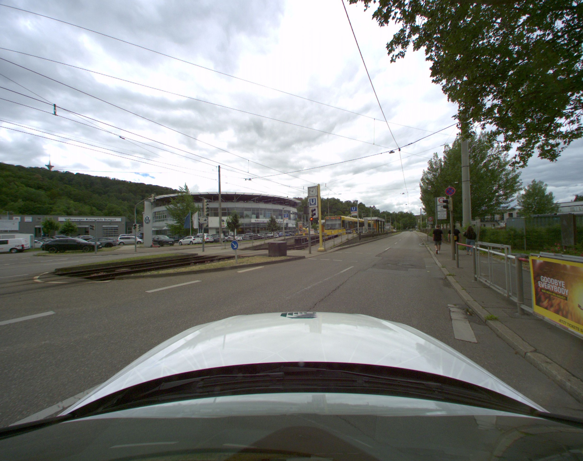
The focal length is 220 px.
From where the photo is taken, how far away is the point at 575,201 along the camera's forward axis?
157 ft

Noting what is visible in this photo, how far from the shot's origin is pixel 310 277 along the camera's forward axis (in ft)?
22.7

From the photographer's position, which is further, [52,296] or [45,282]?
[45,282]

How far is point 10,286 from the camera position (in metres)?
6.16

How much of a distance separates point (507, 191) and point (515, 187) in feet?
2.45

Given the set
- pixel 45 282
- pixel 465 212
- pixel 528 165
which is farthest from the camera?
pixel 465 212

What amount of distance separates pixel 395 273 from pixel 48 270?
14.8m

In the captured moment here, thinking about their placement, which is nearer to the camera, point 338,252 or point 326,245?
point 338,252

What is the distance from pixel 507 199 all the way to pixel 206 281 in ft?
102

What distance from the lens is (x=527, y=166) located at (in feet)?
44.6

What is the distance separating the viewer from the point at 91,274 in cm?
903

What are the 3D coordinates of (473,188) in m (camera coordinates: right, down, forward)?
(19.88, -4.43, 24.37)

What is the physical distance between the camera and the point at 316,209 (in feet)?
52.0

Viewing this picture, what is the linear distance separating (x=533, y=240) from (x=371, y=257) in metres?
10.3

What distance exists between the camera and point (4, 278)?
8047 millimetres

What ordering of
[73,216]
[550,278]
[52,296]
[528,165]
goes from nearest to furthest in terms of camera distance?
[550,278] → [52,296] → [528,165] → [73,216]

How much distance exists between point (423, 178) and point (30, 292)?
3264 centimetres

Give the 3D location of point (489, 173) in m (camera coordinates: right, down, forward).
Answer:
(19.98, -5.67, 22.42)

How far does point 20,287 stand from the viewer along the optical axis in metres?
5.91

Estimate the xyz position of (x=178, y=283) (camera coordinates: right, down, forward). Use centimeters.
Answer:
(-336, 152, 625)

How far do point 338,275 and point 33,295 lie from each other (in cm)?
786

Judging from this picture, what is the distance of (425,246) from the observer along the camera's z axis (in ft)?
70.1

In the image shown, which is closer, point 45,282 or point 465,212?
point 45,282
